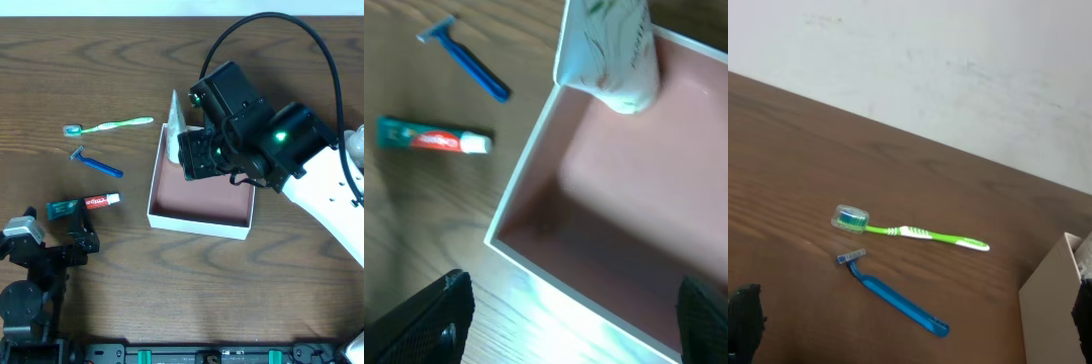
(1) Along the line the hand is pointing, how far ahead of the fingertips does the tube at (607, 42) lie? In mm, please. Tell me briefly.
Solution: Around 77 millimetres to go.
(2) What move in the plane normal to the approach direction makes the tool tip face the tube at (607, 42) head-on? In mm, please. Reply in plain English.
Solution: 15 millimetres right and 63 millimetres up to line up with the tube at (607, 42).
